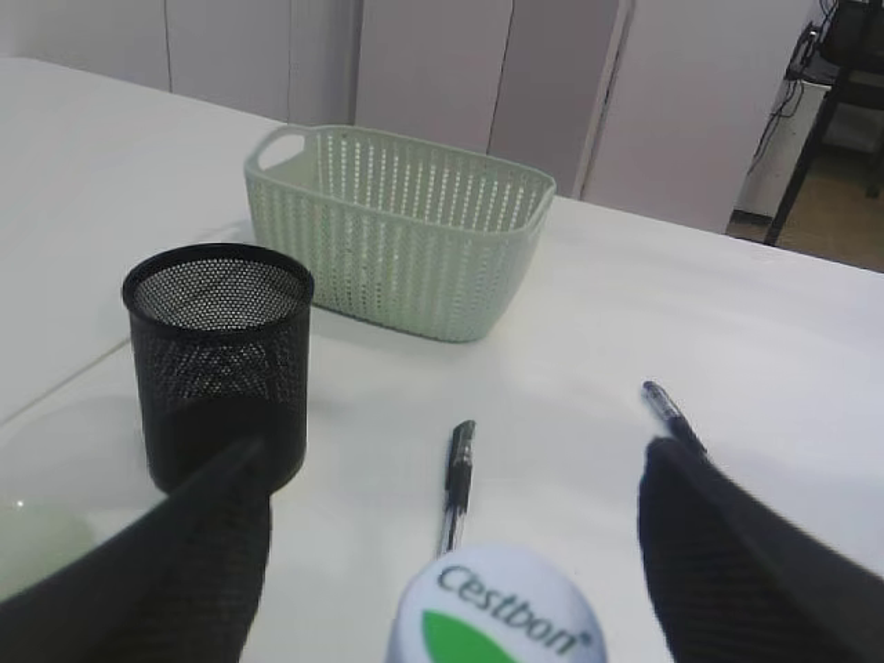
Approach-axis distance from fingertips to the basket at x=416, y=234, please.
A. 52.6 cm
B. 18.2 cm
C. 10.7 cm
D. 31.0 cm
D. 31.0 cm
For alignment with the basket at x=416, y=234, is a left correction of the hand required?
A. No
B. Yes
B. Yes
